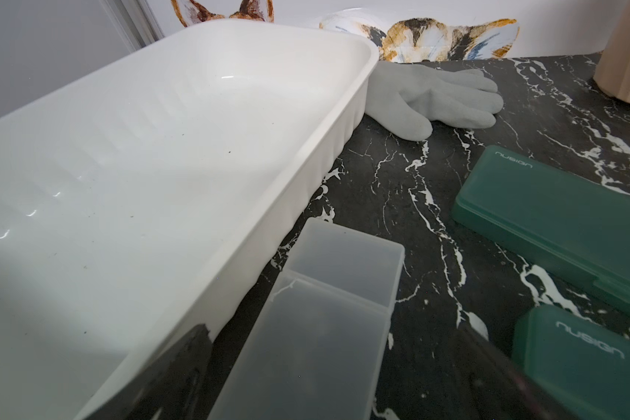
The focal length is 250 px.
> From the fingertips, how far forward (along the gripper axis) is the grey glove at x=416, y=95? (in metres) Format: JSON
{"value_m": 0.227}
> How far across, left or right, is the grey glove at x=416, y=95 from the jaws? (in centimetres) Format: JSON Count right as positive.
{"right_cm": 9.1}
